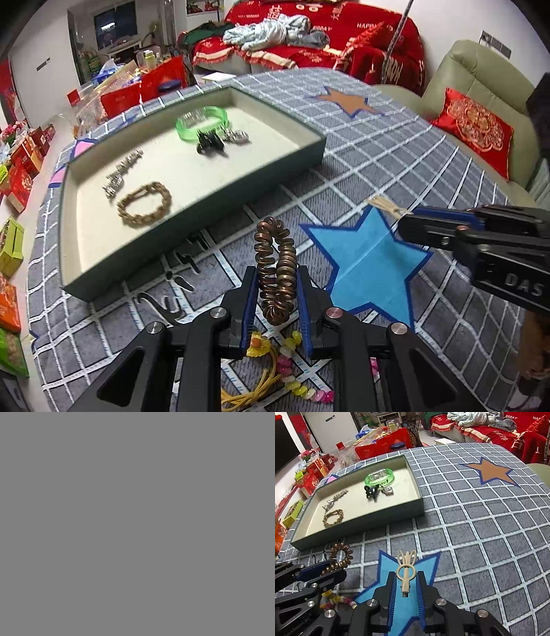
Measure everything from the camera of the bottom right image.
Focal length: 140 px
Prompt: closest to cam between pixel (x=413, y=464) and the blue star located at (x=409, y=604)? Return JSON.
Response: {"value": "blue star located at (x=409, y=604)"}

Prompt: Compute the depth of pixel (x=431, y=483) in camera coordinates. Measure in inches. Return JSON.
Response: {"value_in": 11.4}

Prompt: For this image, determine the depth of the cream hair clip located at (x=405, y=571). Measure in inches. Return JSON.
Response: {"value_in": 5.0}

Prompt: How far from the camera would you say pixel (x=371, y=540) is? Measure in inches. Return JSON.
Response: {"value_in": 8.5}

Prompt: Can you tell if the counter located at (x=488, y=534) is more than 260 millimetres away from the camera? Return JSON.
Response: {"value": false}

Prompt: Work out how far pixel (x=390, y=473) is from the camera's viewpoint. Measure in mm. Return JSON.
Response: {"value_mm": 346}

